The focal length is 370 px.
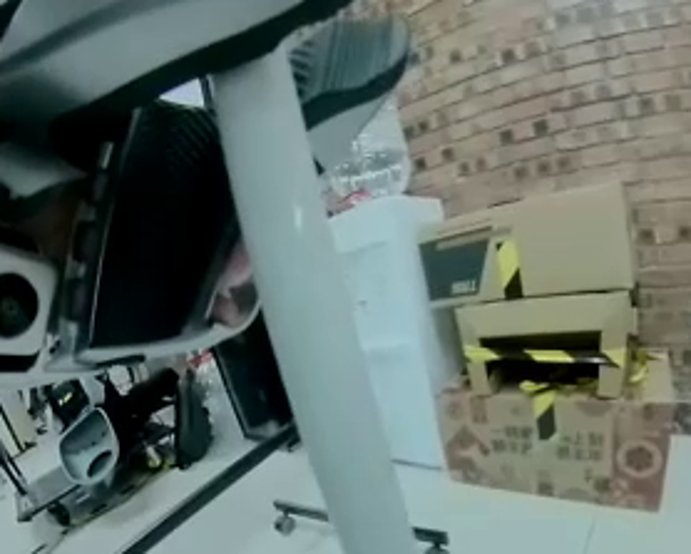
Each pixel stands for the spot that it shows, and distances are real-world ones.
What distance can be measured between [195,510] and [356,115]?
0.654 meters

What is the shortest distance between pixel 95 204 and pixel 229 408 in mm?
1841

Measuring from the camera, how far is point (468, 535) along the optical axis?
2.361 feet

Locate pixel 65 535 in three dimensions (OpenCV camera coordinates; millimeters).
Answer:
(-1318, 1018, 1248)

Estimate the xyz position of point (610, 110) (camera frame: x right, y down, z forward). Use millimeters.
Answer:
(688, -508, 911)

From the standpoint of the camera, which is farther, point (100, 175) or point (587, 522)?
point (587, 522)

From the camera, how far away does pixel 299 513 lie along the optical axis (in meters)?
0.909

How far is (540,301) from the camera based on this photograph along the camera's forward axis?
29.76 inches

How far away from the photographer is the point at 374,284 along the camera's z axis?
108.4cm

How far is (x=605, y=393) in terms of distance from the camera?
0.656 metres

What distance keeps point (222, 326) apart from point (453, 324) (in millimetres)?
1043

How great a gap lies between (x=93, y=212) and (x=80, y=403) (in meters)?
2.115

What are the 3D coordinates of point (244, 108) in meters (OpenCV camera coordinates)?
(-0.024, -0.041, 0.094)

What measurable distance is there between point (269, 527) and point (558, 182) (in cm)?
136.4

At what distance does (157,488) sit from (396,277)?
1463mm

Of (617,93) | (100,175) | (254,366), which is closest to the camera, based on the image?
(100,175)

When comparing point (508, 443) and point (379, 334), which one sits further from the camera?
point (379, 334)

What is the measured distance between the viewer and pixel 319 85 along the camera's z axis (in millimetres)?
114

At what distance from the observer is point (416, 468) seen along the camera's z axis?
1.095 m

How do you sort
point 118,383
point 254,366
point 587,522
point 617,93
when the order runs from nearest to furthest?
1. point 587,522
2. point 617,93
3. point 254,366
4. point 118,383

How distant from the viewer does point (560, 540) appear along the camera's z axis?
1.978ft

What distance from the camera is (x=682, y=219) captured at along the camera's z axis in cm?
81.4

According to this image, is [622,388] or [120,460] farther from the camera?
[120,460]
